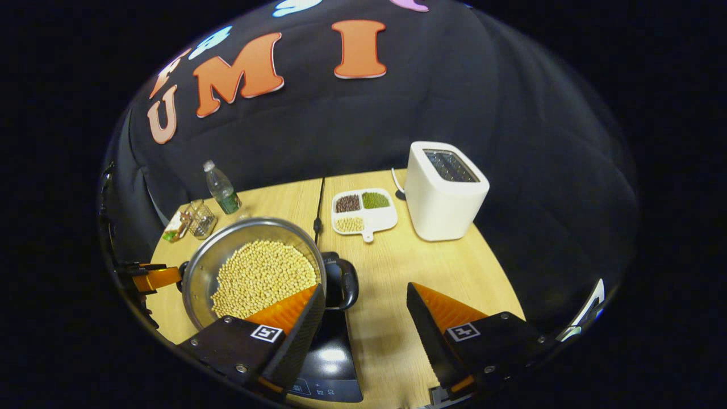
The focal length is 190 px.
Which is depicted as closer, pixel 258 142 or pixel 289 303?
pixel 289 303

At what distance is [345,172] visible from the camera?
54.9 centimetres

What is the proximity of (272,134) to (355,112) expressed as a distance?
23.7cm

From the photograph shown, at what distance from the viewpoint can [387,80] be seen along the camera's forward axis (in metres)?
0.324

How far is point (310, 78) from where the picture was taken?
30.3 centimetres

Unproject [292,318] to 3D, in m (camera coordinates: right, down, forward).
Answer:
(-0.040, 0.070, 0.078)

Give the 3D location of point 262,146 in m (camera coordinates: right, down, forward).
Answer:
(-0.299, -0.208, 0.444)

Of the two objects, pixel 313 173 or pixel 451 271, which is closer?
pixel 451 271

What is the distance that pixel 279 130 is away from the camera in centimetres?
41.1

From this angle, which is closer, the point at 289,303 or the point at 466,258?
the point at 289,303

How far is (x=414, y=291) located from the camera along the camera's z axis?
116 mm

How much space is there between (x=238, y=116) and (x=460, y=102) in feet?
2.000

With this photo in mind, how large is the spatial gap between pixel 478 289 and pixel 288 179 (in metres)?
0.620

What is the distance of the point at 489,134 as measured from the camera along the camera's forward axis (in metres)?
0.444

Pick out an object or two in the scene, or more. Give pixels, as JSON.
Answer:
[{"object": "induction cooktop", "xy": [331, 363]}]

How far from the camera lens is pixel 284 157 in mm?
486

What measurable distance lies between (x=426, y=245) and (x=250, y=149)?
22.06 inches

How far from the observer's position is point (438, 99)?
1.194 ft
